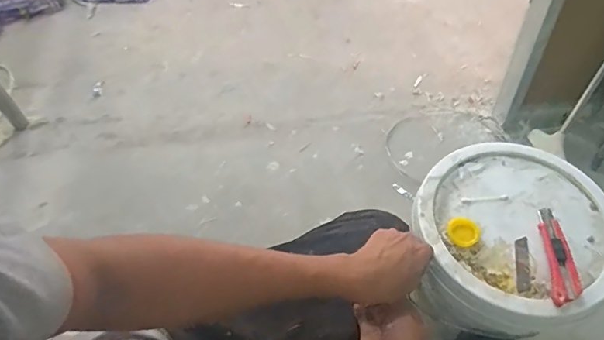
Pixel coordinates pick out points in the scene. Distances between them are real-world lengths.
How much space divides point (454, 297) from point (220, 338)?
0.994 feet

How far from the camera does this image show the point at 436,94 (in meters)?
1.325

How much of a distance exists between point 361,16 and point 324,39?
180mm

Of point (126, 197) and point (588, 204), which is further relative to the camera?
point (126, 197)

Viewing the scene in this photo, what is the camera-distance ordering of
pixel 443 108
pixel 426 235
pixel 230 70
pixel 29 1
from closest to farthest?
pixel 426 235, pixel 443 108, pixel 230 70, pixel 29 1

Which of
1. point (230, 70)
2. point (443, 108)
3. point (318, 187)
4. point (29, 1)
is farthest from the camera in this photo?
point (29, 1)

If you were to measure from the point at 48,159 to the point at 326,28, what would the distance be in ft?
3.038

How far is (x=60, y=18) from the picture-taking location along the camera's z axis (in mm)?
1725

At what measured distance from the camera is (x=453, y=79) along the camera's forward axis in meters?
1.362

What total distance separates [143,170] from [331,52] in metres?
0.699

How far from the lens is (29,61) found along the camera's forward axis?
1.556m

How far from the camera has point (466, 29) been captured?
1.511 metres

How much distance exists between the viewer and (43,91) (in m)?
1.500

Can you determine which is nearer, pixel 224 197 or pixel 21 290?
pixel 21 290

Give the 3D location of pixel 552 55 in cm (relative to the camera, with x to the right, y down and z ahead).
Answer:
(66.5, -30.5, 111.0)

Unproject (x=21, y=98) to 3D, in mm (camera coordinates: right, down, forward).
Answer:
(-862, -223, 1497)

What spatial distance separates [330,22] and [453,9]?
18.42 inches

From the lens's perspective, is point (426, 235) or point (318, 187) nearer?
point (426, 235)

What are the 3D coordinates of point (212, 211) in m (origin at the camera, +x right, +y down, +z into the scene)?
(-0.210, 0.098, 1.104)

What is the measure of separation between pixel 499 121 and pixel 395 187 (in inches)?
14.49

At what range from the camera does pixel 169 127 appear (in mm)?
1317

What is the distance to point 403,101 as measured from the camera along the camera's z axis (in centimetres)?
131.3

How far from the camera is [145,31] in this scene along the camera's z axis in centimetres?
163.9
